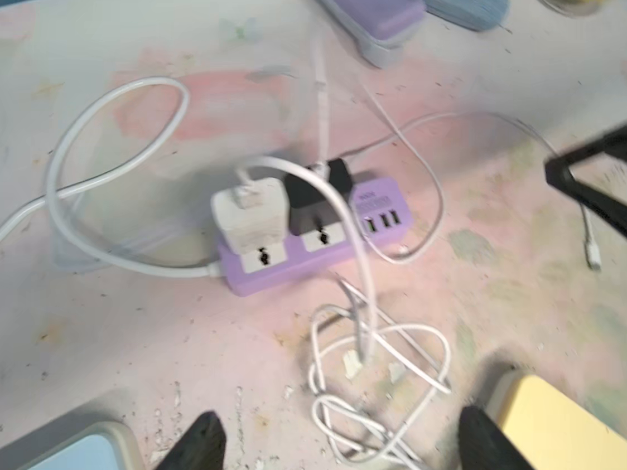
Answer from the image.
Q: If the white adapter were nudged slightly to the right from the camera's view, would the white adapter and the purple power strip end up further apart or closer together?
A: Closer together.
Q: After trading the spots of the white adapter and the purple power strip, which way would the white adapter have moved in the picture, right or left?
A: Right.
